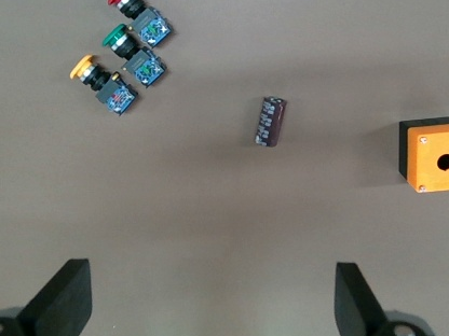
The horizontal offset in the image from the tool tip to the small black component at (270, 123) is 4.8 cm right.
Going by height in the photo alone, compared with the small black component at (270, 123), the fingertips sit lower.
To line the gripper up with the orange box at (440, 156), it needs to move 26.2 cm right.
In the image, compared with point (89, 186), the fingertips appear lower.
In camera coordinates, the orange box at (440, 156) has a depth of 52.4 cm.
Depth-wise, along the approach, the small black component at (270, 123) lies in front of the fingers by 37.7 cm.
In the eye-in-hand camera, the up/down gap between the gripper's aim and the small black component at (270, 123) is 1.4 cm up.
